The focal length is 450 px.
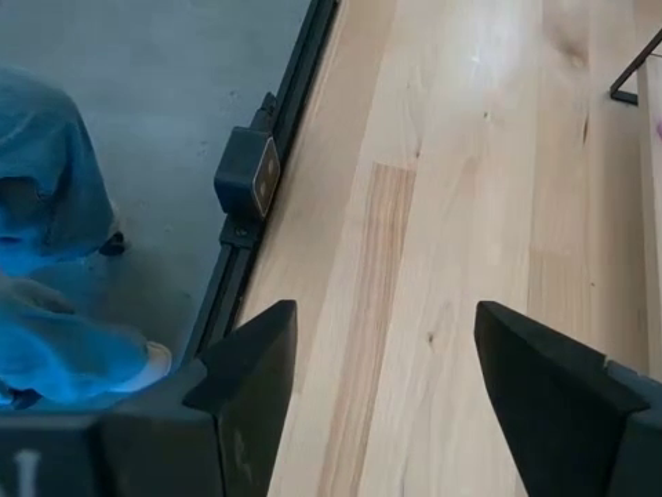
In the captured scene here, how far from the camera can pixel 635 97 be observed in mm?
387

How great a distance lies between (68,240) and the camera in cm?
83.4

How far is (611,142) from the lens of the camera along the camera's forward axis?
1.214 feet

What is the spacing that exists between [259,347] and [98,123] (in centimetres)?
139.9

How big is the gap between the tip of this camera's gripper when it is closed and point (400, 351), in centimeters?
19.4

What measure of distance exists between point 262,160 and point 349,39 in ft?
0.616

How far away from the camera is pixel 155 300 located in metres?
1.086

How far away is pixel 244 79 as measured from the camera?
4.440 ft

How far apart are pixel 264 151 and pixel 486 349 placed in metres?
0.214

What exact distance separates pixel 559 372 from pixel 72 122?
750 mm

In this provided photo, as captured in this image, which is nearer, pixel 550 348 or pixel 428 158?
pixel 550 348

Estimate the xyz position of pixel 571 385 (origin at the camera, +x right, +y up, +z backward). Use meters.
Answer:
(0.039, -0.022, -0.070)

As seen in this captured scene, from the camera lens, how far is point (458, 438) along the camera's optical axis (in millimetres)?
274

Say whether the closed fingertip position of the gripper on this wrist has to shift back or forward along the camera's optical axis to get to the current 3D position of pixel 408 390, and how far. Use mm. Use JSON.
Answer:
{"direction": "forward", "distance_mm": 176}

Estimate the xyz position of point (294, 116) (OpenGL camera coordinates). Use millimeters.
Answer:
(-29, 105, -362)

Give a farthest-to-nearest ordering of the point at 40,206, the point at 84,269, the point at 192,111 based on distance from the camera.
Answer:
the point at 192,111 > the point at 84,269 > the point at 40,206

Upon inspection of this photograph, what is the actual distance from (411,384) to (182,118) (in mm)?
1199

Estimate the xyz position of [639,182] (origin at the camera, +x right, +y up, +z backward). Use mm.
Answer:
(252, 54, -356)

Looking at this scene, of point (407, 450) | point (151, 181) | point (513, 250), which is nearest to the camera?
point (407, 450)

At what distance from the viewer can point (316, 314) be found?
0.993ft

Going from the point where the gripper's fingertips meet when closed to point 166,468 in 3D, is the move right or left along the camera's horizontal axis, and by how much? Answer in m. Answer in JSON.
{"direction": "left", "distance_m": 0.031}

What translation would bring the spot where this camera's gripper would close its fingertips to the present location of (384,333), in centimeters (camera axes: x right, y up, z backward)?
(2.1, -3.8, -19.0)

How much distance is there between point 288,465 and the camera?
0.265 meters

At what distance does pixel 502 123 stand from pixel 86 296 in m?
1.032

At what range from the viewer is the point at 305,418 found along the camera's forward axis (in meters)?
0.276

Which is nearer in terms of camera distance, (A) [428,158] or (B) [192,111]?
(A) [428,158]

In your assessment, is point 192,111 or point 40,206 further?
point 192,111
